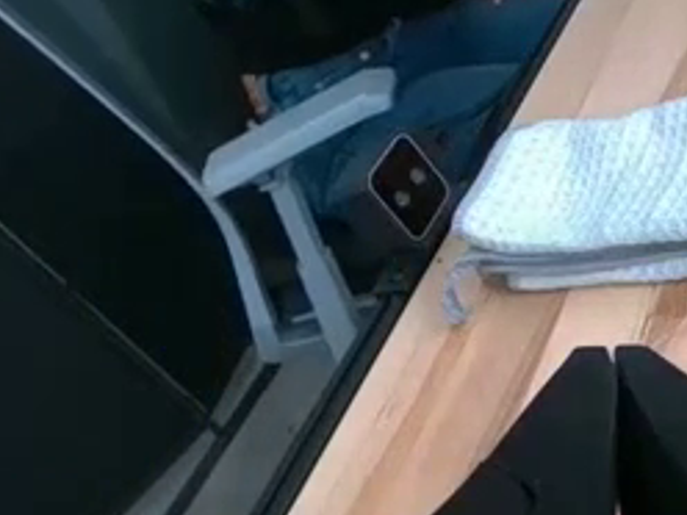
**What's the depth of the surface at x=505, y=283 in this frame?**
Roughly 37.8 cm

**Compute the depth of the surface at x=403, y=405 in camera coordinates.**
Roughly 36.2 cm

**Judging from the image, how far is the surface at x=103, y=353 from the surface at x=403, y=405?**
Roughly 156.4 cm

